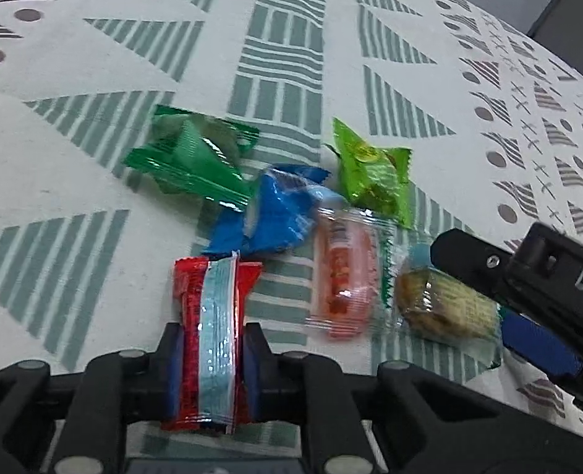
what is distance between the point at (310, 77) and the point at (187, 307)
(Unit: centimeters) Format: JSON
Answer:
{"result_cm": 19.4}
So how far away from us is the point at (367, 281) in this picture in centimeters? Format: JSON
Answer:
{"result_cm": 18.8}
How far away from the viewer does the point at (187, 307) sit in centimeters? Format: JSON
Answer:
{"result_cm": 14.4}
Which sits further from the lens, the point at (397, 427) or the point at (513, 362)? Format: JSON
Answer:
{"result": "point at (513, 362)"}
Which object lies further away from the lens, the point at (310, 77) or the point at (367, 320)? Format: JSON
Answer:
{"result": "point at (310, 77)"}
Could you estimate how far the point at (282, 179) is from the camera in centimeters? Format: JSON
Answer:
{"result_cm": 19.7}
